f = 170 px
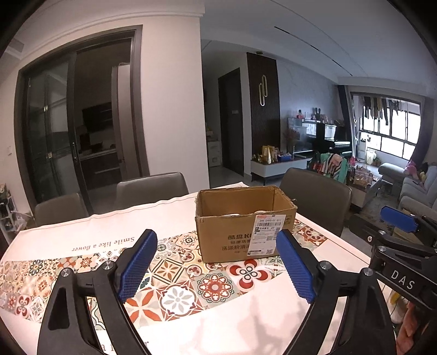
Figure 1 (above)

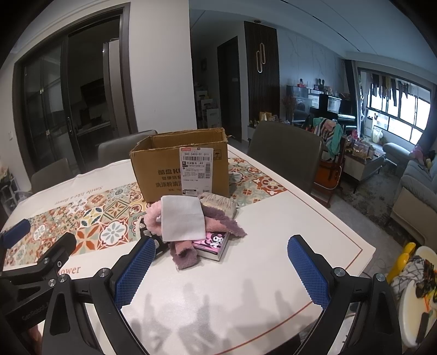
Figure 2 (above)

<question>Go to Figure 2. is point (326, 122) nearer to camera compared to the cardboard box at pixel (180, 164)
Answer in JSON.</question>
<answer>{"result": false}</answer>
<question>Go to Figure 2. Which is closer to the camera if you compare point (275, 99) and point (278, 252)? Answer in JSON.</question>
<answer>{"result": "point (278, 252)"}</answer>
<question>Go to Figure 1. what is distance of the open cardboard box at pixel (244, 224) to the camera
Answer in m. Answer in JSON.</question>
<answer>{"result_m": 0.36}</answer>
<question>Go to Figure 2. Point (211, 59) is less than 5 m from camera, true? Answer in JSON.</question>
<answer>{"result": true}</answer>
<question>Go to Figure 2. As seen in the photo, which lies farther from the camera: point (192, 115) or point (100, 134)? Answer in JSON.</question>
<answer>{"result": "point (100, 134)"}</answer>
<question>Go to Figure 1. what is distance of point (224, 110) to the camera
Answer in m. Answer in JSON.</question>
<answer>{"result_m": 3.35}</answer>
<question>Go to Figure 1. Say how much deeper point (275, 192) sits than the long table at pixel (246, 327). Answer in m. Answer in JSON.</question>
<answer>{"result_m": 0.25}</answer>
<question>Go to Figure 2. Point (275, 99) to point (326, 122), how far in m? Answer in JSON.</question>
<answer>{"result_m": 1.78}</answer>
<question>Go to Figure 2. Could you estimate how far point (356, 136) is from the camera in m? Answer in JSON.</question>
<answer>{"result_m": 1.97}</answer>
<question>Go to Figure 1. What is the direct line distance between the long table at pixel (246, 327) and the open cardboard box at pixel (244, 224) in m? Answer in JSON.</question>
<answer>{"result_m": 0.22}</answer>
